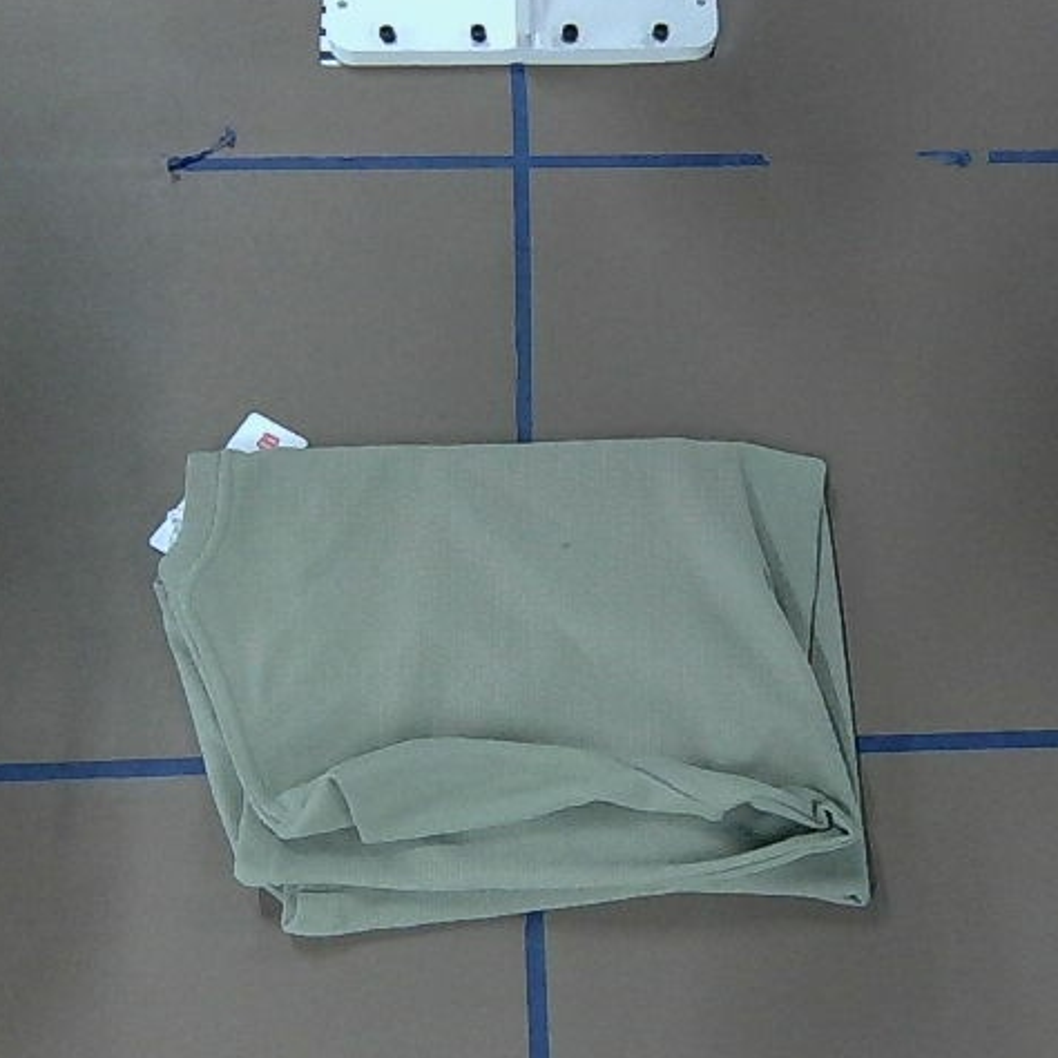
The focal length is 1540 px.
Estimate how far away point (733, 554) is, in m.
0.84
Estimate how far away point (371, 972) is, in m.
0.78
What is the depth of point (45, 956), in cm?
78.0
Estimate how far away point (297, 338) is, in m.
0.94
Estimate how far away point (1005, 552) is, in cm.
89.4
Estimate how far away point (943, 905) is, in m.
0.81
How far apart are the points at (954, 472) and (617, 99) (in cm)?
33.8
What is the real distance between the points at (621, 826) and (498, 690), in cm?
9.9
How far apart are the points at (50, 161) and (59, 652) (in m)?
0.34
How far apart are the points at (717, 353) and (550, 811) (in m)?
0.32
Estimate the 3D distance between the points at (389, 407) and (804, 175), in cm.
31.5
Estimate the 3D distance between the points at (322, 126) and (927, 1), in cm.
42.4
